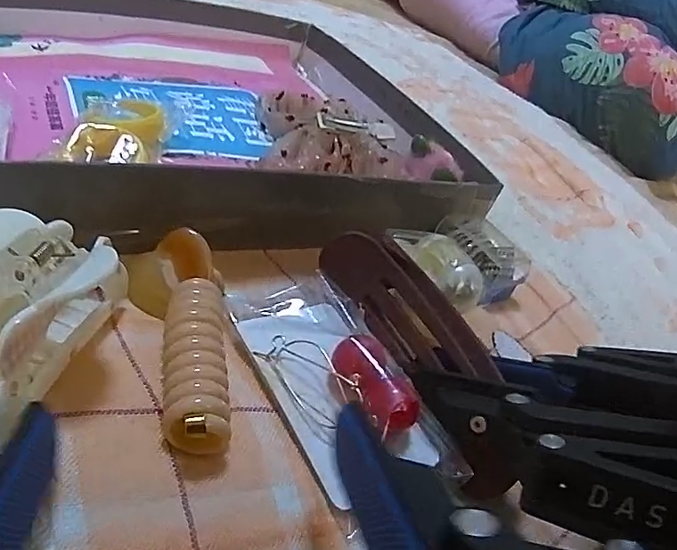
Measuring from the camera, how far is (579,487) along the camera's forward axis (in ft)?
0.37

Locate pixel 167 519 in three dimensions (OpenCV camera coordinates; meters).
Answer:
(-0.037, 0.058, 0.115)

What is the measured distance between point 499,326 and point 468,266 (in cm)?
4.5

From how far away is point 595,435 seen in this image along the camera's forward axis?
12.6cm

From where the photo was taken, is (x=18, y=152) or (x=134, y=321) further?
(x=18, y=152)

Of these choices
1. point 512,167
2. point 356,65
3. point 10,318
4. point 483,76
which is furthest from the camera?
point 483,76

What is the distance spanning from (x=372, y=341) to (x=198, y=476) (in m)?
0.07

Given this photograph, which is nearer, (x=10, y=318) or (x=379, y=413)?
(x=10, y=318)

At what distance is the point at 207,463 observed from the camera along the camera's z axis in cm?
13.2

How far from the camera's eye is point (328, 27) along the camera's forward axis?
58.4 centimetres

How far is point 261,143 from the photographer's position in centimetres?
29.1

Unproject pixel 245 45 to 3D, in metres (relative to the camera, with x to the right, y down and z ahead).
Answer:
(-0.063, -0.173, 0.386)

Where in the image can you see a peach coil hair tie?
(197,372)

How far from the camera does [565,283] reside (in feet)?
1.03

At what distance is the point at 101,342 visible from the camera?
5.88 inches

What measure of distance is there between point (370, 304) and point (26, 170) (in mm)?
122

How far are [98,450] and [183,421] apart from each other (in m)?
0.02

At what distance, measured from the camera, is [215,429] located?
0.422ft
